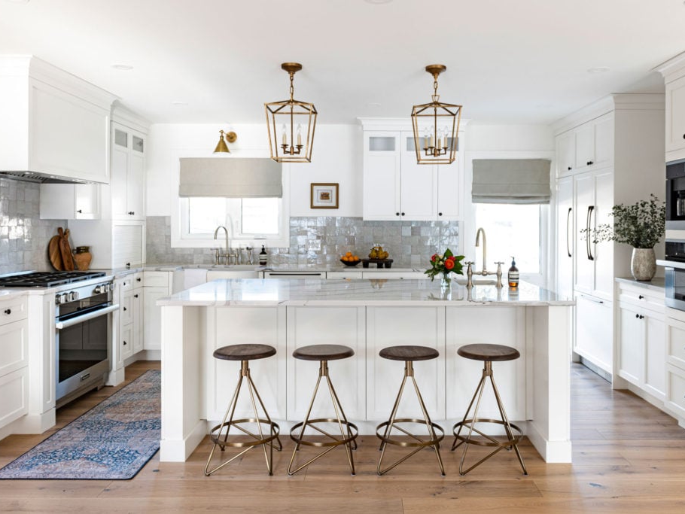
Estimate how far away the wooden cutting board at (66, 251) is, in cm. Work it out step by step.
Endpoints: (62, 228), (69, 271)
True size ≈ 39.9 cm
Apparent size = √((69 − 62)² + (271 − 228)²) = 44 px
Focal length ≈ 580 px
Depth = focal length × true size ÷ apparent size = 580 × 39.9 ÷ 44 = 526.0 cm
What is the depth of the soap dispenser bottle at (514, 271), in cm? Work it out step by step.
Endpoints: (513, 257), (513, 288)
True size ≈ 20.3 cm
Apparent size = 288 − 257 = 31 px
Depth = focal length × true size ÷ apparent size = 580 × 20.3 ÷ 31 = 379.8 cm
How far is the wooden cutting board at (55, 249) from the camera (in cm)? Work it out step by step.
Endpoints: (57, 227), (57, 271)
True size ≈ 39.2 cm
Apparent size = 271 − 227 = 44 px
Depth = focal length × true size ÷ apparent size = 580 × 39.2 ÷ 44 = 516.7 cm
